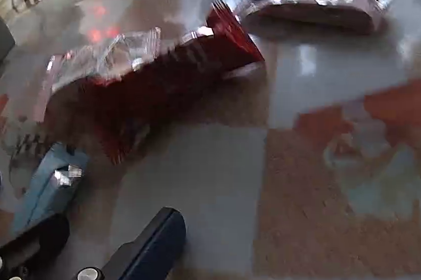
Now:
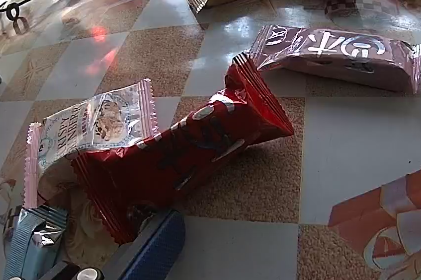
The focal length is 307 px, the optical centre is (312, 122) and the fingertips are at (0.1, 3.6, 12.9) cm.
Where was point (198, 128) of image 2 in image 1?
[183, 52]
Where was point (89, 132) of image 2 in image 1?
[99, 63]
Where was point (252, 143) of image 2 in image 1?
[231, 68]
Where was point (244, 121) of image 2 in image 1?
[221, 47]
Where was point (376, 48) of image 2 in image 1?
out of view
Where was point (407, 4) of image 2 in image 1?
out of view
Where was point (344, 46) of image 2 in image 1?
out of view
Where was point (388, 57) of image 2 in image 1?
[354, 3]
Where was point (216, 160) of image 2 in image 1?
[198, 78]
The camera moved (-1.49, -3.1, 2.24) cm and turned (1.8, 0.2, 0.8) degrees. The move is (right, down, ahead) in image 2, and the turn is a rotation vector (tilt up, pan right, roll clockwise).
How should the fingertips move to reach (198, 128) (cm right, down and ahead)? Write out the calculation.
Same point in image 1: (183, 52)
Lens distortion: too large to triangulate
Estimated depth: about 10.5 cm
Right of the camera: about -4.1 cm
Down from the camera: about 0.2 cm
Offset = (right, down, depth) - fingertips = (-4.1, 0.2, 10.5) - (0.1, 3.6, 12.9) = (-4.2, -3.4, -2.4) cm
Between the fingers? no
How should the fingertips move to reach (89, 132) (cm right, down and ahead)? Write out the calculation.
Same point in image 1: (99, 63)
Lens distortion: too large to triangulate
Estimated depth: about 11.1 cm
Right of the camera: about -10.0 cm
Down from the camera: about 0.4 cm
Offset = (right, down, depth) - fingertips = (-10.0, 0.4, 11.1) - (0.1, 3.6, 12.9) = (-10.1, -3.2, -1.8) cm
Between the fingers? no
